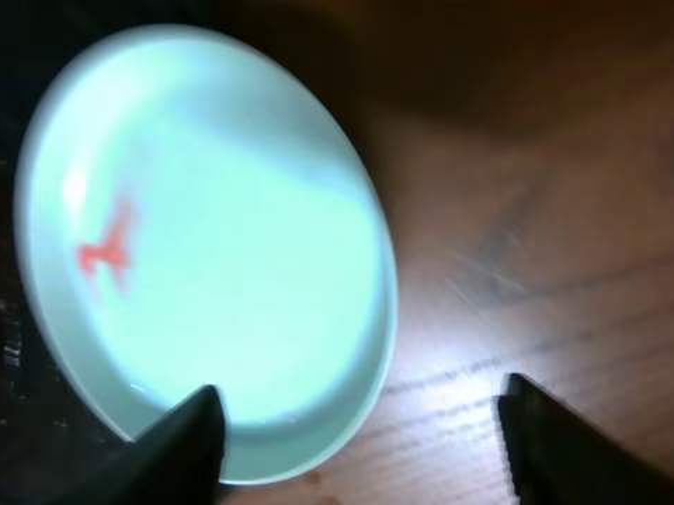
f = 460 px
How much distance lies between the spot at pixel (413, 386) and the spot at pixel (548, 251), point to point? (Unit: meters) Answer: Close to 0.088 m.
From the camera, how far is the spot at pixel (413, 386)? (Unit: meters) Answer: That's 0.218 m.
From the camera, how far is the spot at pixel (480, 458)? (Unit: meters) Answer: Roughly 0.218 m from the viewpoint.
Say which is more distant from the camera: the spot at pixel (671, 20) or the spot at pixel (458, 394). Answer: My answer is the spot at pixel (458, 394).
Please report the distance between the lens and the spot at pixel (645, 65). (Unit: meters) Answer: Looks like 0.171 m.
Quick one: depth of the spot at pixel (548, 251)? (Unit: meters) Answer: The spot at pixel (548, 251) sits about 0.193 m away.
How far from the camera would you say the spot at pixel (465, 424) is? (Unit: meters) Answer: That's 0.216 m.
